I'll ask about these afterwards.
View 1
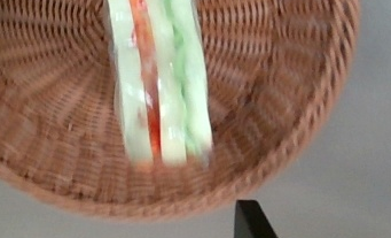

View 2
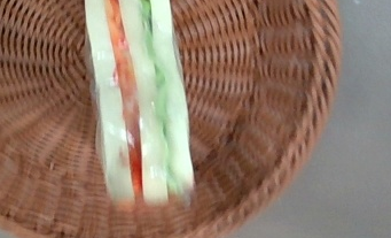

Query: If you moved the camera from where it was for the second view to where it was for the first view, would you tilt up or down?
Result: down
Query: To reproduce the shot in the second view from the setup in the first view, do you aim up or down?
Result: up
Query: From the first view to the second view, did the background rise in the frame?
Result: no
